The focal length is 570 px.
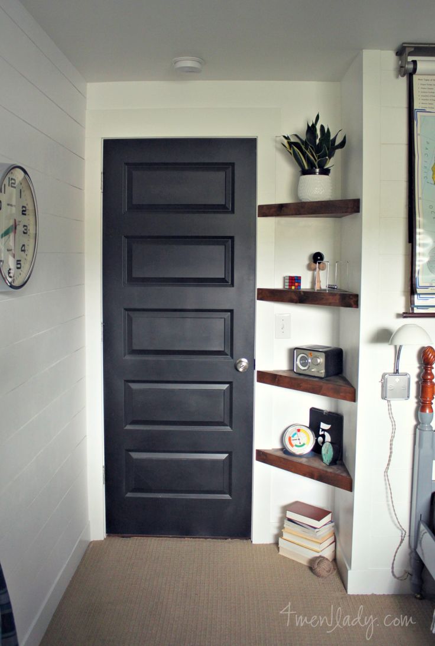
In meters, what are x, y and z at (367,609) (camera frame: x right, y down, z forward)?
(0.66, 1.25, 2.49)

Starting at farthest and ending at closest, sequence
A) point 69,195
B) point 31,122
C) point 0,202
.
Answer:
point 69,195 → point 31,122 → point 0,202

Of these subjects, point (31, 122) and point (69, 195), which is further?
point (69, 195)

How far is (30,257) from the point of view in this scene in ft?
6.79

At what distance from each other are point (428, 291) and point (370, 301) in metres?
0.25

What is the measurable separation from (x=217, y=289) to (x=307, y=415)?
0.82 metres

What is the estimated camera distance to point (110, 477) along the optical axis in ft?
9.98

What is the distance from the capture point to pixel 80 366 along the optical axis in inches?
113

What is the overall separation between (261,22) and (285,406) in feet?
5.92

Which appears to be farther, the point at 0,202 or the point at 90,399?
the point at 90,399

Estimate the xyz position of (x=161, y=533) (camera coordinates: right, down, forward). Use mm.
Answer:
(-303, 1130, 3057)

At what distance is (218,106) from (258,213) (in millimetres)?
574

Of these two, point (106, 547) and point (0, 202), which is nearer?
point (0, 202)

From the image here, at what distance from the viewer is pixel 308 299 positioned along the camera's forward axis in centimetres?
272

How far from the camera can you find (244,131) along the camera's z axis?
2.86 meters

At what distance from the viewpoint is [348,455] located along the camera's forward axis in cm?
273

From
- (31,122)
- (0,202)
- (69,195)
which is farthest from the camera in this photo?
(69,195)

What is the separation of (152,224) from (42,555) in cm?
162

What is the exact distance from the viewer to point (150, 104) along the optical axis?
9.44 feet

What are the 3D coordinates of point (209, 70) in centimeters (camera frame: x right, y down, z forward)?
(-4, -119, 268)

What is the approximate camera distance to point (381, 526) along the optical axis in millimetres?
2605

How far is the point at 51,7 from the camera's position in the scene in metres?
2.04

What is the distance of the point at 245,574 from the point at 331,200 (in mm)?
1820
